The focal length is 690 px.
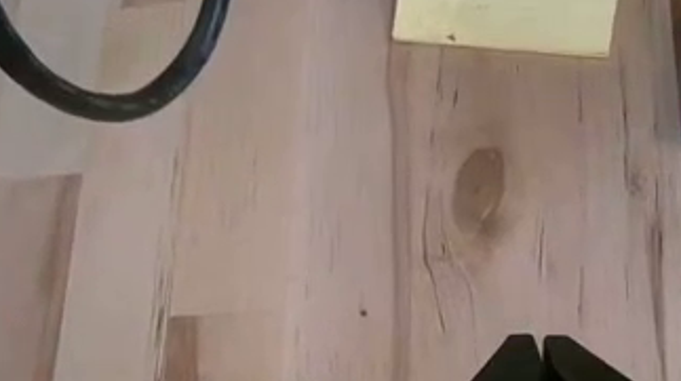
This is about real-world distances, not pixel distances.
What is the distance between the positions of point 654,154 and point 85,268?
0.20 meters

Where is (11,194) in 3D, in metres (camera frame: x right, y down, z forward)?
(-0.124, 0.003, 0.295)

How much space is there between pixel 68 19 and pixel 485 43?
0.584 feet

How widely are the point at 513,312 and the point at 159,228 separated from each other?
5.24 inches

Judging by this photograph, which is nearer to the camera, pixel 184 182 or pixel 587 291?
pixel 587 291

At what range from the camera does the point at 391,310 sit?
21.9 centimetres

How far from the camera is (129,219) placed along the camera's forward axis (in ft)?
0.89

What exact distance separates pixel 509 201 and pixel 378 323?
5.7 cm

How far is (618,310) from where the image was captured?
0.19 m

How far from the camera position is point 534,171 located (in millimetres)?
214

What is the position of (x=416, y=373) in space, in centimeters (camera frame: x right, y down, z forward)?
(2.4, 5.7, 20.9)

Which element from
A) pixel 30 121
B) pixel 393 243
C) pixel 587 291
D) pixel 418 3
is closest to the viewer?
pixel 587 291

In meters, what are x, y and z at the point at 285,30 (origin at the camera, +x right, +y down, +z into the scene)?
(-0.019, -0.059, 0.269)

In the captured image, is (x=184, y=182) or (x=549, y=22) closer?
(x=549, y=22)

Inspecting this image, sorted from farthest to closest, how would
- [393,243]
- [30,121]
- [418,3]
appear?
[30,121]
[418,3]
[393,243]

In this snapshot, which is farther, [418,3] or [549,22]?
[418,3]

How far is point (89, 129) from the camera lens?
0.29 metres

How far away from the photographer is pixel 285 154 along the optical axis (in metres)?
0.25

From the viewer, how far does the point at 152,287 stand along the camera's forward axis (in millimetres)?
257

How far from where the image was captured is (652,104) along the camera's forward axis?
205 mm

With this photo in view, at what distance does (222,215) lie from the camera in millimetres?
255

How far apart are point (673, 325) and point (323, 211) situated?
12.0 cm
